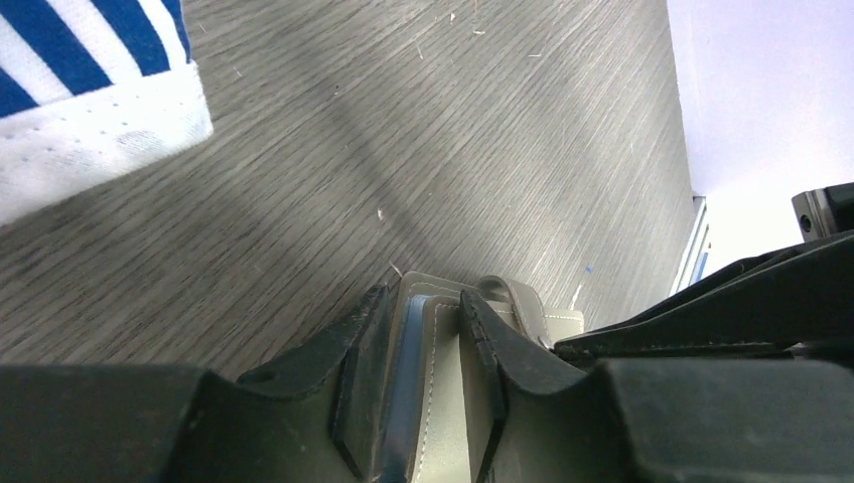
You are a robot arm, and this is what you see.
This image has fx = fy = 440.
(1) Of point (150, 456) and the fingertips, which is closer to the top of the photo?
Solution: the fingertips
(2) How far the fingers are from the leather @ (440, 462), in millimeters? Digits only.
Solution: 61
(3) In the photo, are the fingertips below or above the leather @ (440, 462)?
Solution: above
